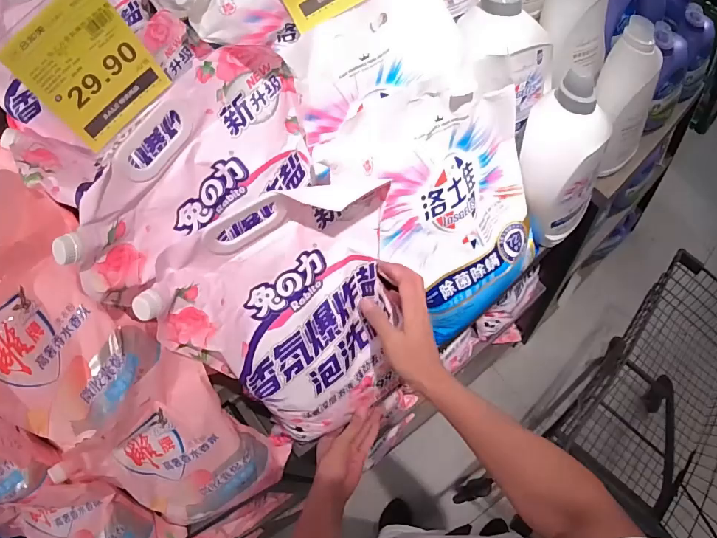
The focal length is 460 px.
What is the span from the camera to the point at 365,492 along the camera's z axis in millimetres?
1408

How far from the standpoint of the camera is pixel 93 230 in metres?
0.396

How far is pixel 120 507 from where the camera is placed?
0.563m

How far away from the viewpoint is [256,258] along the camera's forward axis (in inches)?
20.18

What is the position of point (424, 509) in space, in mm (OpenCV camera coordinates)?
(257, 795, 1381)

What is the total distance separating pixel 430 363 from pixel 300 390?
17.7 cm

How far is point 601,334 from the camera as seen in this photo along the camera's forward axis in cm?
161.8

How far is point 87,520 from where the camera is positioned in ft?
1.722

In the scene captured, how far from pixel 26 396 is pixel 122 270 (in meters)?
0.194

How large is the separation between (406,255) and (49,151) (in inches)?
20.39

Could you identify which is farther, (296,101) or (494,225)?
(494,225)

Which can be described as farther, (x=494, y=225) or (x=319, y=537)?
(x=494, y=225)

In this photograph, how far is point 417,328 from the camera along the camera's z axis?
53.2cm

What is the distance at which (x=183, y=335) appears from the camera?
50.8cm

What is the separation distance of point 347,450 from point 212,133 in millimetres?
454

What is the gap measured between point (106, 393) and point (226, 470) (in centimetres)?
21.0

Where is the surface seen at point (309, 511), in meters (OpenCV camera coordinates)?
(-0.054, 0.309, 0.522)

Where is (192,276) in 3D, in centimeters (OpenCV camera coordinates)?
(-18.2, 0.6, 47.9)

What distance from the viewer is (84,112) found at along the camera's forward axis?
0.462 metres

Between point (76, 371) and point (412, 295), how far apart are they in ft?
1.345
